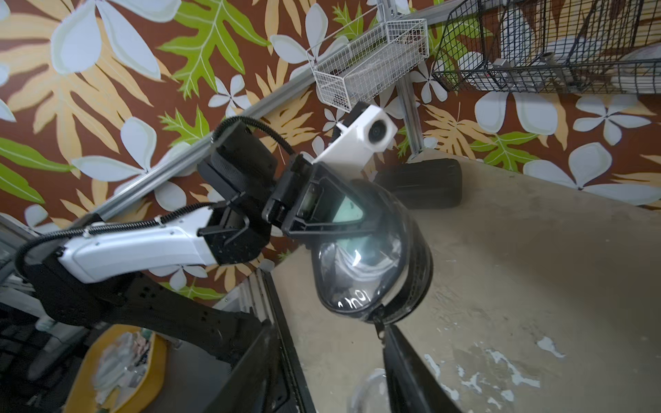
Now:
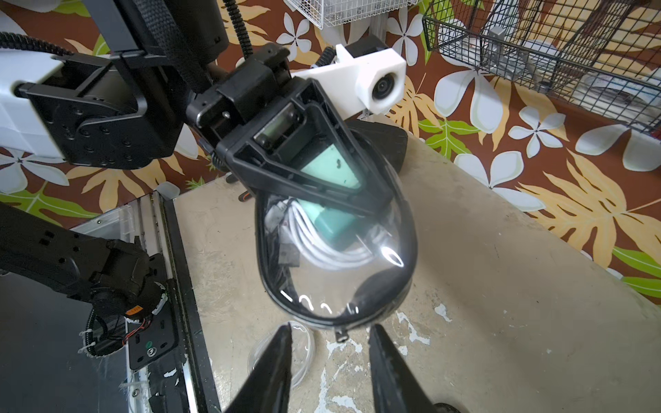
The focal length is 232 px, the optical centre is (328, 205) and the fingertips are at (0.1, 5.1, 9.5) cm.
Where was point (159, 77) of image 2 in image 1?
[252, 200]
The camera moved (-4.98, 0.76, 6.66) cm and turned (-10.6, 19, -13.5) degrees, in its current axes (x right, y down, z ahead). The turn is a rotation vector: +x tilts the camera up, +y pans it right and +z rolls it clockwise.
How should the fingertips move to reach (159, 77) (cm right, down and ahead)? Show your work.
Same point in image 1: (252, 200)
Lens distortion: small, but non-square pixels can throw off triangulation
Depth by eye ≈ 16.8 cm
Right of the camera ≈ -12.3 cm
Down from the camera ≈ -8.7 cm
Offset = (right, down, depth) − fingertips = (-12.3, -8.7, 16.8) − (0.1, 5.1, 9.5) = (-12.4, -13.8, 7.3) cm
Between the fingers? no
